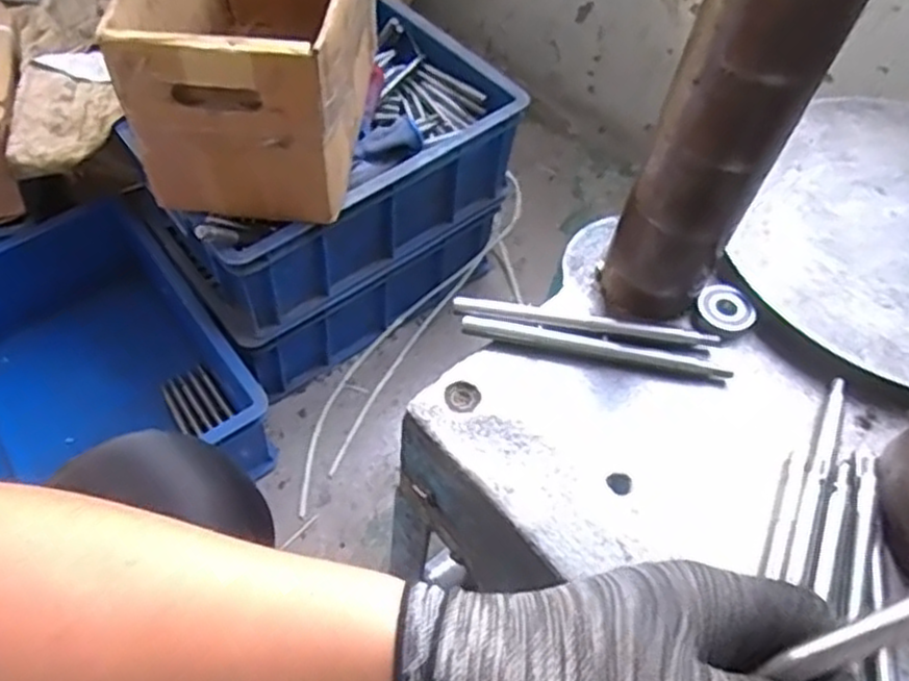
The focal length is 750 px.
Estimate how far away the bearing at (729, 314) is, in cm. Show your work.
Endpoints: (694, 312), (757, 313)
Real size ~ 4.0 cm
Size in pixels = sqrt((757 - 694)**2 + (313 - 312)**2) = 63 px
Distance from the camera = focal length * real size / size in pixels = 750 * 4.0 / 63 = 47.6 cm
